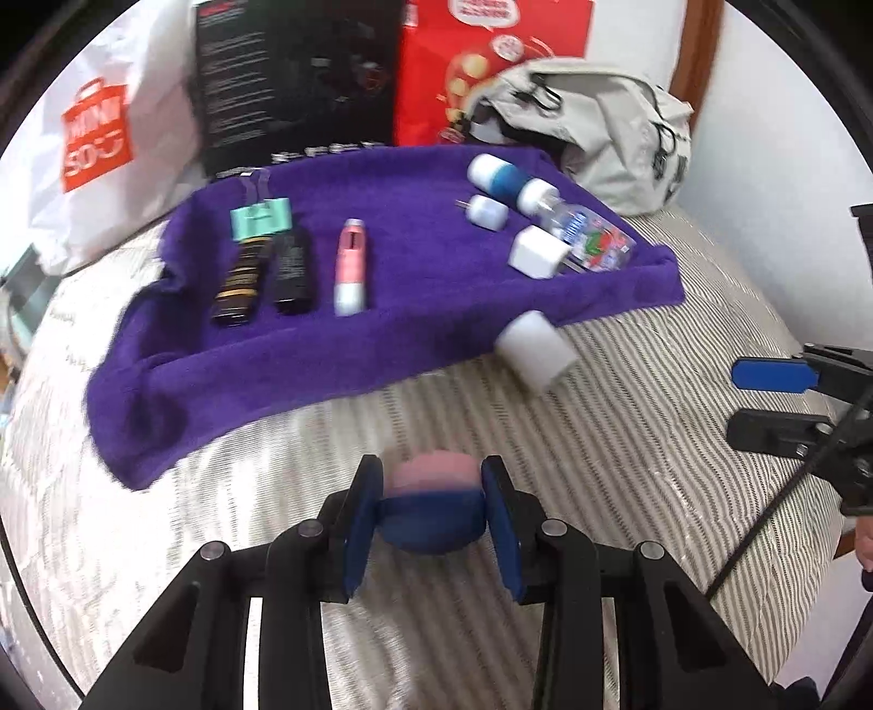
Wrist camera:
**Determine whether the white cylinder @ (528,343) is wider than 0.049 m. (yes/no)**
no

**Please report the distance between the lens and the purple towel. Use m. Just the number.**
0.11

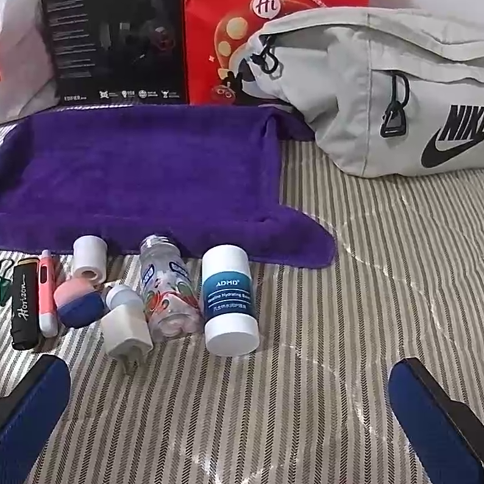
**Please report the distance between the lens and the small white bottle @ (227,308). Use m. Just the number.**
0.24

